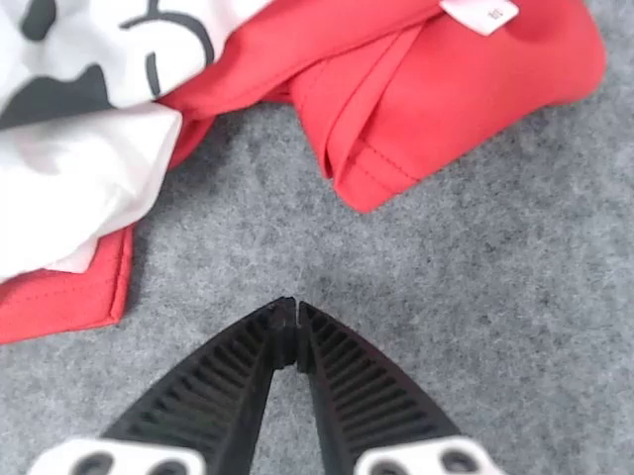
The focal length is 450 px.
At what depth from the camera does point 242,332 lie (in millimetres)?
113

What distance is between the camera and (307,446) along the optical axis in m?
0.134

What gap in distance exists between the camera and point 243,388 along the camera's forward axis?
9.5cm

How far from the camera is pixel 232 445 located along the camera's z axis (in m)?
0.080

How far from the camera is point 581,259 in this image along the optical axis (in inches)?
5.57

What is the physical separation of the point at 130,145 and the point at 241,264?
1.87 inches

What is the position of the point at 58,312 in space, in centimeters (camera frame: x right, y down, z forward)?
(-7.6, 2.1, 12.8)

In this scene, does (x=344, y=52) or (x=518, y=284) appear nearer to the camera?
(x=344, y=52)

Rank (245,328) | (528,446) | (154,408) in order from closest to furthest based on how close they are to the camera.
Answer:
(154,408) → (245,328) → (528,446)

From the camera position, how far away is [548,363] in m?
0.138

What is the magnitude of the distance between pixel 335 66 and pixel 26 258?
9.0 centimetres

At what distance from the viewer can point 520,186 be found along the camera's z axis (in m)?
0.144

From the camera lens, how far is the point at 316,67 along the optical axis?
0.118 meters

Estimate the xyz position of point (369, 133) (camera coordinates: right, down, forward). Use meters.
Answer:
(0.011, -0.028, 0.118)

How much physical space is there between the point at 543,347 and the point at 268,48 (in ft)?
0.389

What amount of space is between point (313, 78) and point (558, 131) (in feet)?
0.274

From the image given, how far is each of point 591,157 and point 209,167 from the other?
0.404ft

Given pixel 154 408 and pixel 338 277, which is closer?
pixel 154 408

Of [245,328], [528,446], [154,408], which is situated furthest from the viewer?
[528,446]

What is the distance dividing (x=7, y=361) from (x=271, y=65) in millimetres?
118

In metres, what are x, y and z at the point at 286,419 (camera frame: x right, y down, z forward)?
(-0.012, 0.054, 0.134)

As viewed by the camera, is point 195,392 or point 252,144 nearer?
point 195,392

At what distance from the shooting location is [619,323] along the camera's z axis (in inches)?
5.50
